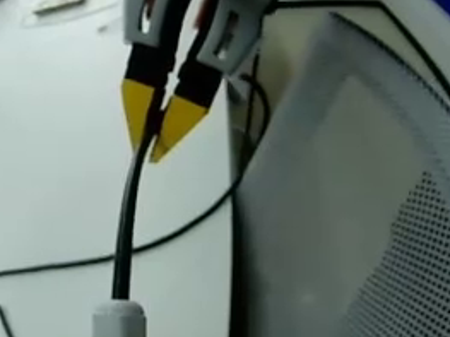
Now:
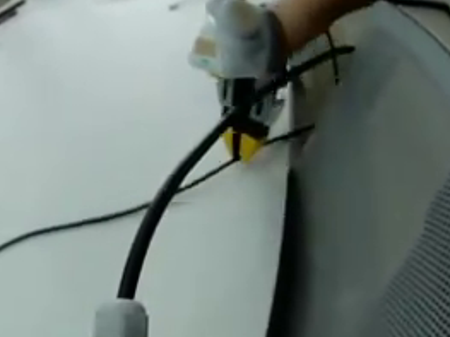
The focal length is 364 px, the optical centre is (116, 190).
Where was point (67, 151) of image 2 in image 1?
[3, 189]
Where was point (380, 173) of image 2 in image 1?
[331, 192]
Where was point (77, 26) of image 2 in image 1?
[7, 55]
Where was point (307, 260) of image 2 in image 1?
[260, 283]
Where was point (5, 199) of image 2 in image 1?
out of view
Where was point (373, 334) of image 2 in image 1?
out of view
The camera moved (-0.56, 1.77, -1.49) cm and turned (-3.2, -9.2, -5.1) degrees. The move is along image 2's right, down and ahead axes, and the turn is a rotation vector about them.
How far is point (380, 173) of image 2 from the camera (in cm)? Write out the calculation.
Same point in image 1: (331, 192)
Lens distortion: too large to triangulate
Depth ≈ 22.6 cm
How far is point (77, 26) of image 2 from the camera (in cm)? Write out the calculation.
Same point in image 1: (7, 55)
Lens distortion: too large to triangulate
Depth ≈ 90.1 cm
